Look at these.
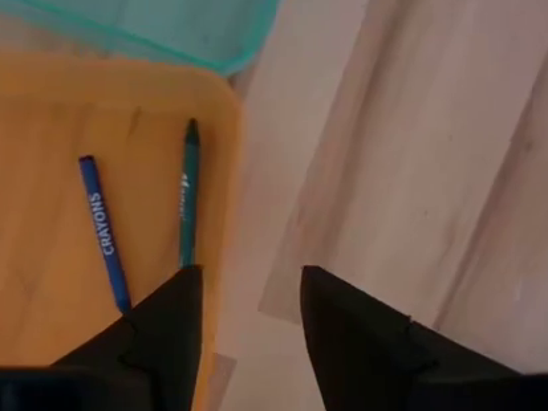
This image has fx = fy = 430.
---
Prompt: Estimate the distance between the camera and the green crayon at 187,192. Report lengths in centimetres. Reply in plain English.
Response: The camera is separated from the green crayon at 187,192 by 21.0 centimetres.

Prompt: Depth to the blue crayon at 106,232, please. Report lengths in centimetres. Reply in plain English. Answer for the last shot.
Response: The blue crayon at 106,232 lies at roughly 20.6 centimetres from the camera.

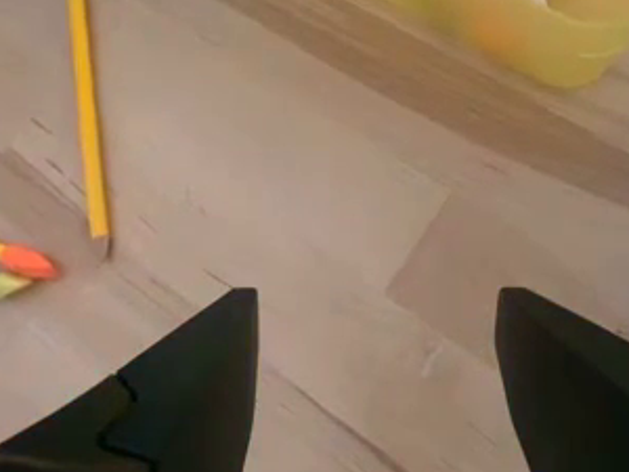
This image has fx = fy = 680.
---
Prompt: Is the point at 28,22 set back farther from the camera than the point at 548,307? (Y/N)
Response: Y

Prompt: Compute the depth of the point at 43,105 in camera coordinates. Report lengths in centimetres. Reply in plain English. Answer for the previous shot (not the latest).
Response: From the lens, the point at 43,105 is about 19.9 centimetres away.

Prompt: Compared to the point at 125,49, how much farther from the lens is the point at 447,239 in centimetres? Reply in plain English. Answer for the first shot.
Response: The point at 447,239 is more remote from the camera than the point at 125,49 by 3.0 centimetres.

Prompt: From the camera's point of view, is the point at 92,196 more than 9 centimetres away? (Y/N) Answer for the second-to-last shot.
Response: Y

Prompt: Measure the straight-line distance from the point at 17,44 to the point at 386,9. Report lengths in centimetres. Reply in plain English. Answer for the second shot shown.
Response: The point at 386,9 lies at a distance from the point at 17,44 of about 17.4 centimetres.

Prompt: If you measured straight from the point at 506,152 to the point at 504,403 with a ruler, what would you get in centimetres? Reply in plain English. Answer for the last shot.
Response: The distance from the point at 506,152 to the point at 504,403 is 9.1 centimetres.

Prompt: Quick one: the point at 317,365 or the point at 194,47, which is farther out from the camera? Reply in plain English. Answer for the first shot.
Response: Ranking the point at 194,47 and the point at 317,365 by depth, the farther comes out as the point at 194,47.

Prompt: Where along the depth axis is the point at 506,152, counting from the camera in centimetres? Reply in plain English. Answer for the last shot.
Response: The range from the camera to the point at 506,152 is 25.4 centimetres.

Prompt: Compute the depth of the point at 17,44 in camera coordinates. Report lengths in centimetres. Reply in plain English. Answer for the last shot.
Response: The distance from the camera to the point at 17,44 is 31.7 centimetres.

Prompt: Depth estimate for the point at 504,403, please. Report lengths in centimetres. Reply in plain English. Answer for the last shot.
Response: From where the picture was taken, the point at 504,403 is about 23.8 centimetres away.

